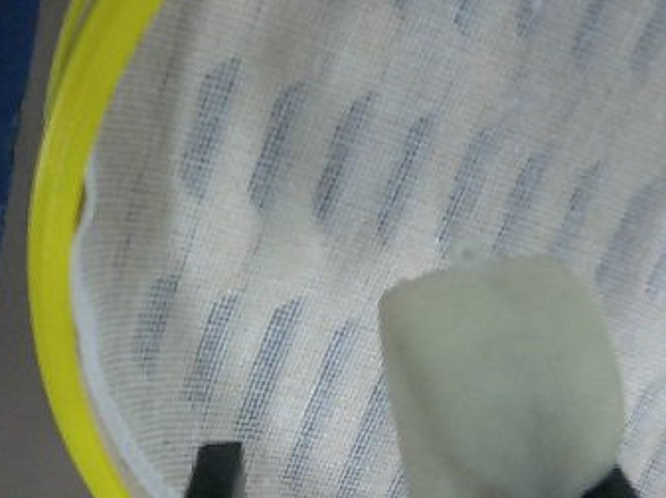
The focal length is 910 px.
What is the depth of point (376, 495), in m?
0.232
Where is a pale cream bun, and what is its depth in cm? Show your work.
Position in the image: (502, 406)
Opposite edges: (403, 467), (622, 431)
Apparent span = √((622 - 403)² + (467 - 431)²) = 222 px
Real span ≈ 3.6 cm
Depth = focal length × real span / apparent span = 910 × 3.6 / 222 = 14.8 cm
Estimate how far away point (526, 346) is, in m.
0.146
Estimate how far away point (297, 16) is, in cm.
18.3
